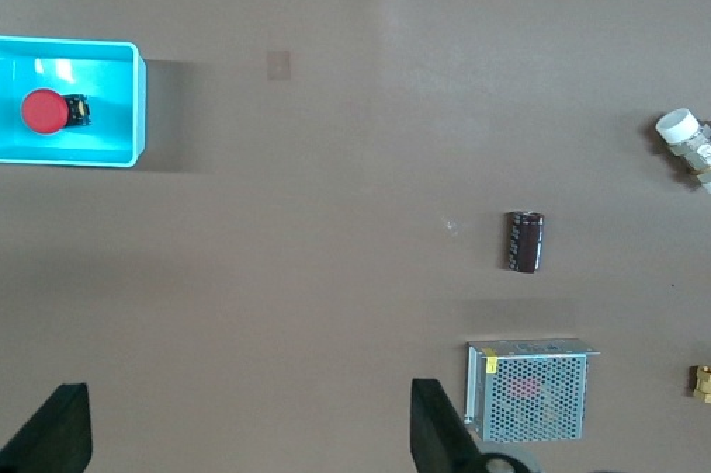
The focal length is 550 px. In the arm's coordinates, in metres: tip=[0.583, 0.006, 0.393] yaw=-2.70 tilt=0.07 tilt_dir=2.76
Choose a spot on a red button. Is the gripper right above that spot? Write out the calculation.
Red button: at (45, 108)
Spot straight below the gripper: (259, 195)
Offset right in the picture ~ -0.178 m
Offset up in the picture ~ 0.092 m
Picture right, in the arm's axes = (cos(yaw), sin(yaw)) = (cos(-2.70), sin(-2.70)) = (-0.904, -0.427)
Picture up, in the arm's axes = (-sin(yaw), cos(yaw)) = (0.427, -0.904)
Move = offset right * picture right + offset up * picture up = -0.178 * (-0.904, -0.427) + 0.092 * (0.427, -0.904) = (0.200, -0.007) m
New position = tip + move = (0.583, 0.006) + (0.200, -0.007) = (0.783, -0.001) m
Length of the move = sqrt(0.200**2 + (-0.007)**2) = 0.200 m
Lined up (within 0.02 m)? 0.200 >= 0.02, so no
